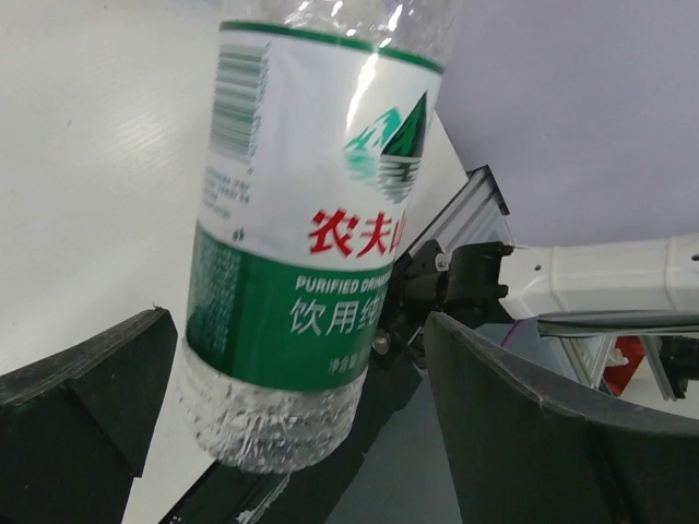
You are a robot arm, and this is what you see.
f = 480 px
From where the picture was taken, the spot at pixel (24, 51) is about 34.8 centimetres away.
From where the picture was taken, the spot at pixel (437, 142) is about 72.0 centimetres away.
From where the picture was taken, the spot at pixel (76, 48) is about 37.6 centimetres away.
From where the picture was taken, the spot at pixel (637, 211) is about 73.7 centimetres away.
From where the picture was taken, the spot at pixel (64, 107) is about 36.3 centimetres away.
